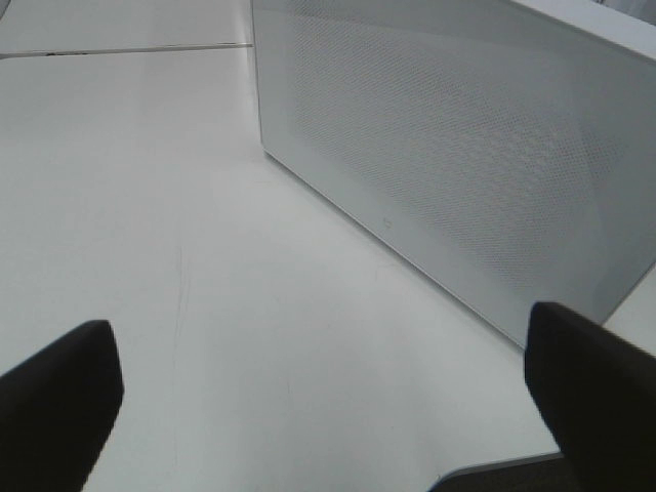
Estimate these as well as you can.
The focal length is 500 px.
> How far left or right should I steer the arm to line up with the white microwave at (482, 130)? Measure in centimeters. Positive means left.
-10.1
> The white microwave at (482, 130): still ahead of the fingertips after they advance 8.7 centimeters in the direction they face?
Yep.
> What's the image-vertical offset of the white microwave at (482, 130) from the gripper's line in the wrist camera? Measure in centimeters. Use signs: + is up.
1.4
